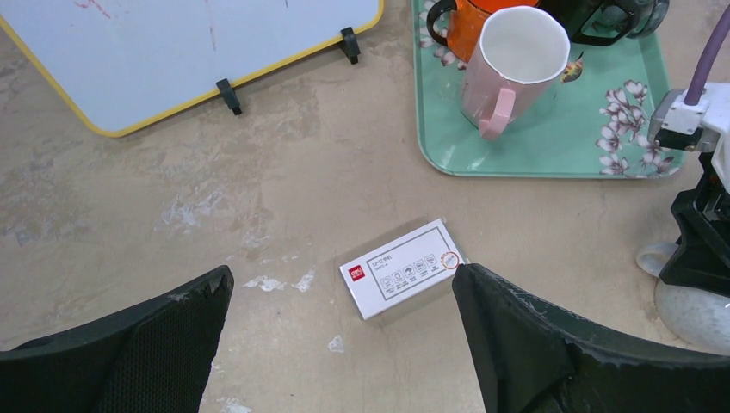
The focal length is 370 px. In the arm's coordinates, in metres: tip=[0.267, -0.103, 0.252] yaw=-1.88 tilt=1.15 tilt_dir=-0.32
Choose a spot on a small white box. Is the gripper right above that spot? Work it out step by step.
Small white box: pixel (419, 258)
Spot straight below the gripper: (357, 306)
Error right in the image ≈ 0.059 m
Error up in the image ≈ 0.045 m
Image right, in the arm's axes = (cos(yaw), sin(yaw)) = (cos(-1.88), sin(-1.88)) = (-0.304, -0.953)
Image up, in the arm's axes = (-sin(yaw), cos(yaw)) = (0.953, -0.304)
Move = error right × image right + error up × image up = 0.059 × (-0.304, -0.953) + 0.045 × (0.953, -0.304) = (0.025, -0.070) m
Goal = tip + move = (0.267, -0.103) + (0.025, -0.070) = (0.292, -0.173) m
Distance to move = √(0.025² + (-0.070)²) = 0.074 m
Lined up (within 0.02 m)? 0.074 ≥ 0.02, so no
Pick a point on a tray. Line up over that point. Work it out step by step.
Tray: pixel (576, 138)
Spot straight below the gripper: (357, 306)
Error right in the image ≈ 0.254 m
Error up in the image ≈ 0.193 m
Image right, in the arm's axes = (cos(yaw), sin(yaw)) = (cos(-1.88), sin(-1.88)) = (-0.304, -0.953)
Image up, in the arm's axes = (-sin(yaw), cos(yaw)) = (0.953, -0.304)
Move = error right × image right + error up × image up = 0.254 × (-0.304, -0.953) + 0.193 × (0.953, -0.304) = (0.107, -0.301) m
Goal = tip + move = (0.267, -0.103) + (0.107, -0.301) = (0.374, -0.404) m
Distance to move = √(0.107² + (-0.301)²) = 0.319 m
Lined up to begin with (within 0.02 m)? 0.319 ≥ 0.02, so no
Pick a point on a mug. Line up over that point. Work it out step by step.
Mug: pixel (518, 62)
Spot straight below the gripper: (357, 306)
Error right in the image ≈ 0.156 m
Error up in the image ≈ 0.226 m
Image right, in the arm's axes = (cos(yaw), sin(yaw)) = (cos(-1.88), sin(-1.88)) = (-0.304, -0.953)
Image up, in the arm's axes = (-sin(yaw), cos(yaw)) = (0.953, -0.304)
Move = error right × image right + error up × image up = 0.156 × (-0.304, -0.953) + 0.226 × (0.953, -0.304) = (0.168, -0.217) m
Goal = tip + move = (0.267, -0.103) + (0.168, -0.217) = (0.435, -0.320) m
Distance to move = √(0.168² + (-0.217)²) = 0.274 m
Lined up to begin with (within 0.02 m)? 0.274 ≥ 0.02, so no
